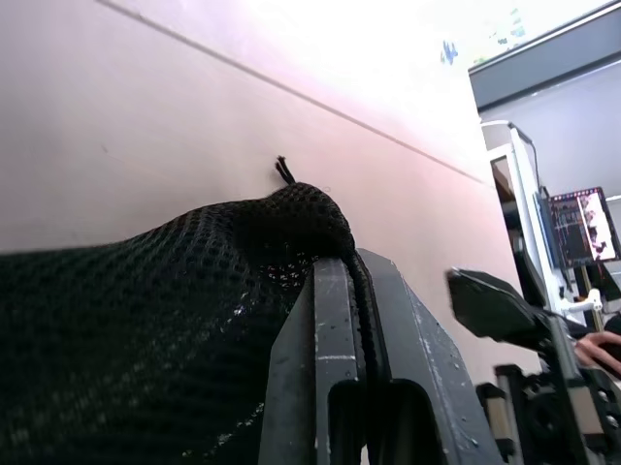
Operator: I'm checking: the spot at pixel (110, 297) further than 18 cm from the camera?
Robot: no
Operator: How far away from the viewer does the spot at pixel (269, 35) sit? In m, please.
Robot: Its depth is about 0.212 m.
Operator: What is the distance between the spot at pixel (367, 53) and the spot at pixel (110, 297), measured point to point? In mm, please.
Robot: I get 298 mm.
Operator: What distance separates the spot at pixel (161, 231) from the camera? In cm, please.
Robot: Approximately 11.1 cm.
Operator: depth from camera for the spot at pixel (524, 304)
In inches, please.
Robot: Roughly 6.4 in from the viewpoint.
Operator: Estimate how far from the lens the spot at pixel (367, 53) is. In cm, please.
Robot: 31.6 cm or so.
